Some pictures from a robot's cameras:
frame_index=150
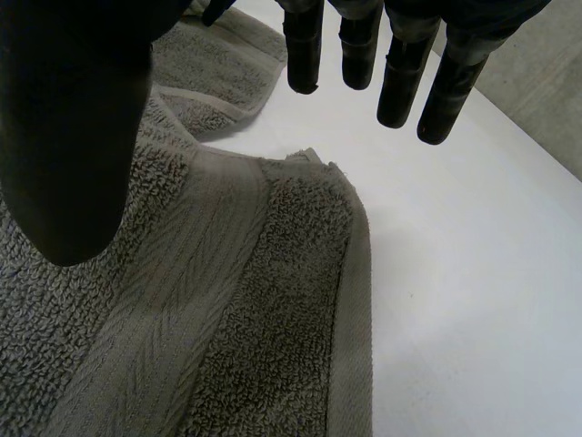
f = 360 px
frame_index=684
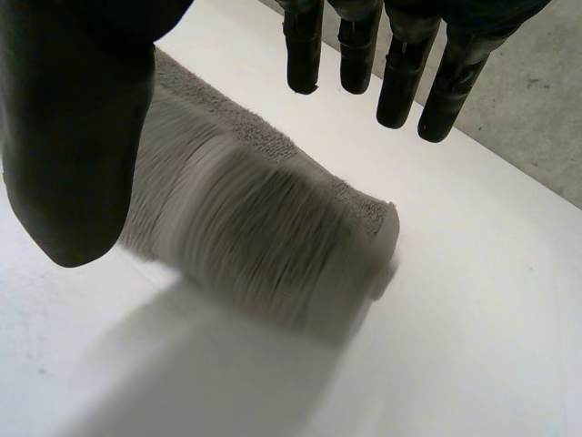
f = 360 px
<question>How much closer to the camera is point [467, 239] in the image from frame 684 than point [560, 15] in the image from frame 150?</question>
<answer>5.5 in</answer>
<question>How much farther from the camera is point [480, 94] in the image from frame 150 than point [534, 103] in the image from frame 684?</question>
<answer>5.5 in</answer>
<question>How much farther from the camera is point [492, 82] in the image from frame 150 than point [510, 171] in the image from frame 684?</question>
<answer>4.4 in</answer>
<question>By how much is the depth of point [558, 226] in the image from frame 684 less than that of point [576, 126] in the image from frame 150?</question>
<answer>2.9 in</answer>
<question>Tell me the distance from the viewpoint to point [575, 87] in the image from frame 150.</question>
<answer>22.0 in</answer>
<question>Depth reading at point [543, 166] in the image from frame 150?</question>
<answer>21.4 in</answer>
